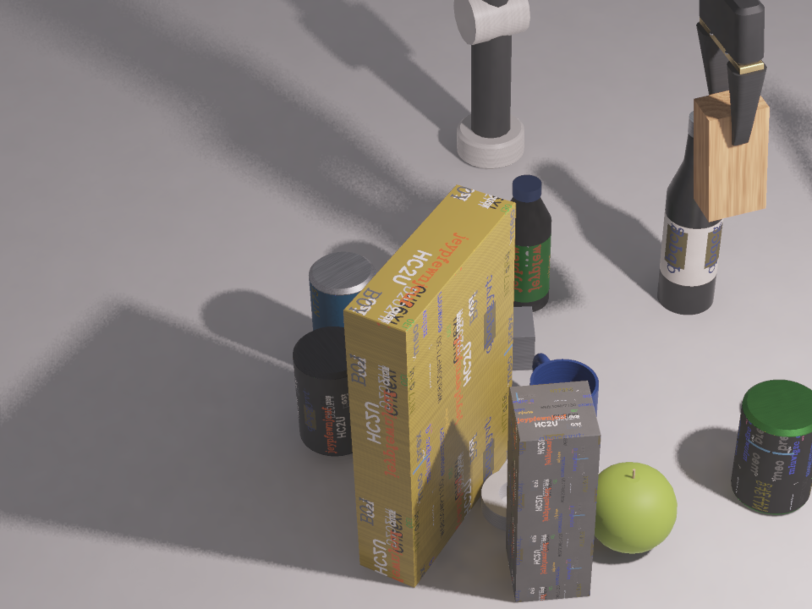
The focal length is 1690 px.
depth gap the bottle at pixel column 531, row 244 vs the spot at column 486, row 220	1.0 feet
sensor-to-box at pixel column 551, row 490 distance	4.6 feet
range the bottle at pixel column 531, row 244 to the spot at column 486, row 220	1.1 feet
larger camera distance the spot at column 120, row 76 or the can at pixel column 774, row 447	The spot at column 120, row 76
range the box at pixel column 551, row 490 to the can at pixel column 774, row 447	0.8 feet
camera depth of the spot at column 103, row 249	6.2 feet
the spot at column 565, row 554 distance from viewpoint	4.8 feet
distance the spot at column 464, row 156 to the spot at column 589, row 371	1.5 feet
